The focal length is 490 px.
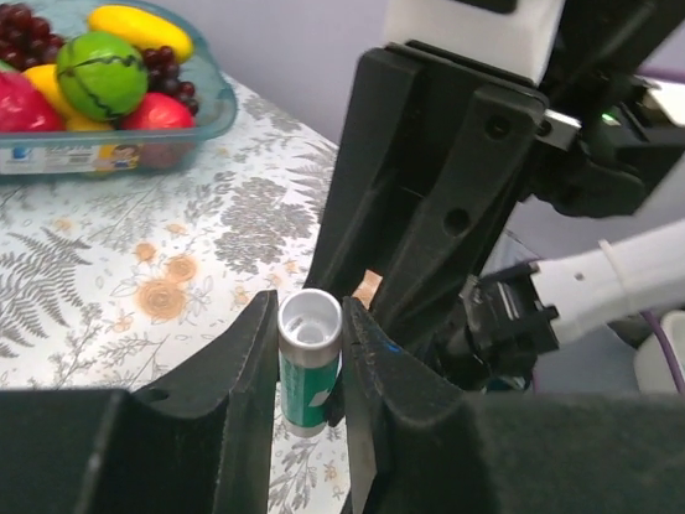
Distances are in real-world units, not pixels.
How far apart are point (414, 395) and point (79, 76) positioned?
0.458 meters

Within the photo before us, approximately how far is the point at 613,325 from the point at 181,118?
62.1 centimetres

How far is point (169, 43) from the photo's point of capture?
21.70 inches

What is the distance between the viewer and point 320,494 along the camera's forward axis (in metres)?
0.407

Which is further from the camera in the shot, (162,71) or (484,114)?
(162,71)

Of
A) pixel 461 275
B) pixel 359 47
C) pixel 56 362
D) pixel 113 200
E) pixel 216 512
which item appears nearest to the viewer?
pixel 216 512

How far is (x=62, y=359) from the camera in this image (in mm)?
380

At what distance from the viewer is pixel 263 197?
0.587 m

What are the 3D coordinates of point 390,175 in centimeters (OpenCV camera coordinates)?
(1.7, -3.0, 17.7)

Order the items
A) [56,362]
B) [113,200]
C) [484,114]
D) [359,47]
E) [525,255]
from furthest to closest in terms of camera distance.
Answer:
[525,255] > [359,47] > [113,200] > [56,362] > [484,114]

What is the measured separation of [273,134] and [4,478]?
0.671 m

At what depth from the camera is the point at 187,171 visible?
56.1cm

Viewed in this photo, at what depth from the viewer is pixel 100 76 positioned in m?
0.420

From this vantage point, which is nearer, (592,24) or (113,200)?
(592,24)

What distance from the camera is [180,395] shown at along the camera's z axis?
0.071 metres

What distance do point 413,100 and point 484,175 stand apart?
3.5 cm

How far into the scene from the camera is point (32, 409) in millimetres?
31

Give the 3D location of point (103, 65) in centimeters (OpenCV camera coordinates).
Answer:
(-21.5, -17.3, 41.9)

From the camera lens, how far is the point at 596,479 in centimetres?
3.1

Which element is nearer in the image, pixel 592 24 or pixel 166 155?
pixel 592 24

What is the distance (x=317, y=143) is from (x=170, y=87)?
0.236 m

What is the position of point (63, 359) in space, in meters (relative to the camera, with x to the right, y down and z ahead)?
(-0.226, 0.083, 0.381)

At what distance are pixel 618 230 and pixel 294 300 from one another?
0.677 m
